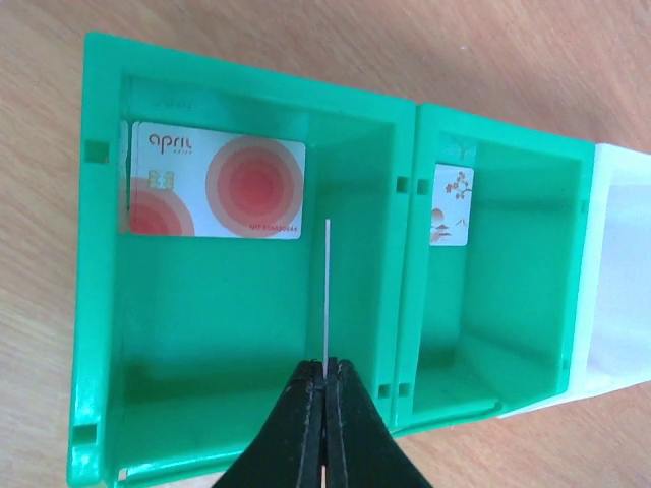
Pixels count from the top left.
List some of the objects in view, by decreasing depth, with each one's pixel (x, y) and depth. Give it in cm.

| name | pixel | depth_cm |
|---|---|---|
| white plastic bin | [611, 352] | 30.6 |
| white card | [453, 185] | 26.6 |
| green plastic bin | [184, 348] | 21.2 |
| white card | [185, 181] | 20.0 |

